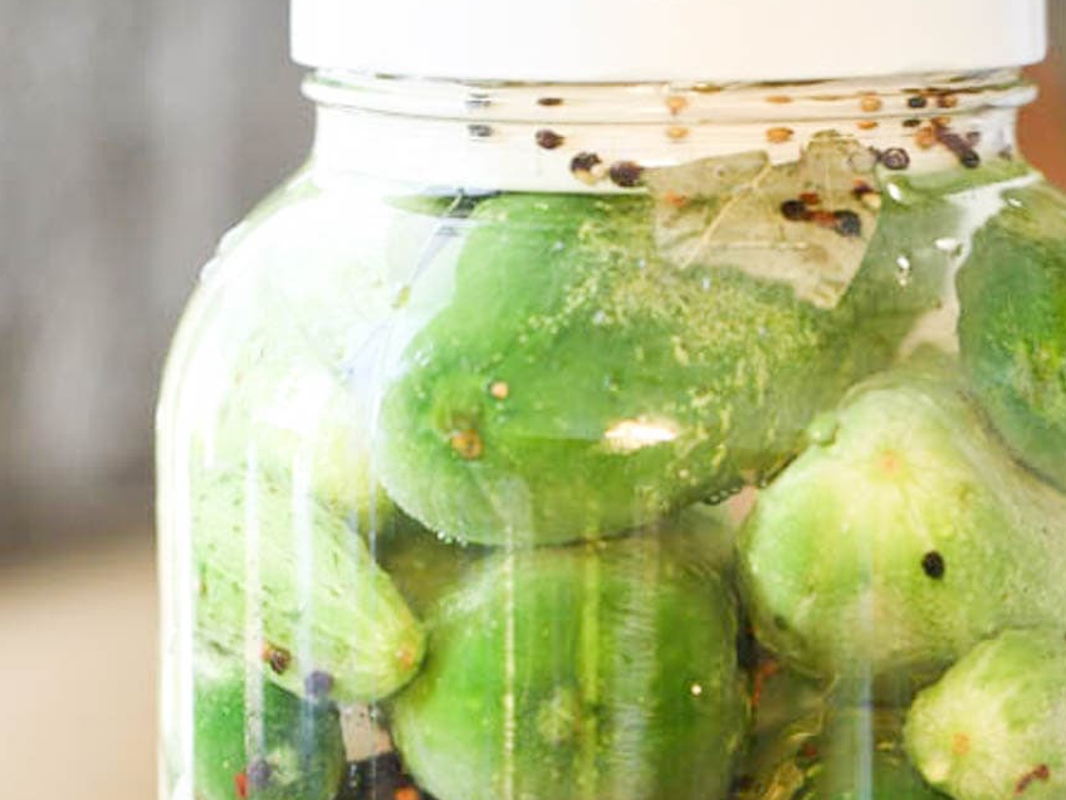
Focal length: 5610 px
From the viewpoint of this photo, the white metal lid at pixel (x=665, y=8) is 31.3 in away.
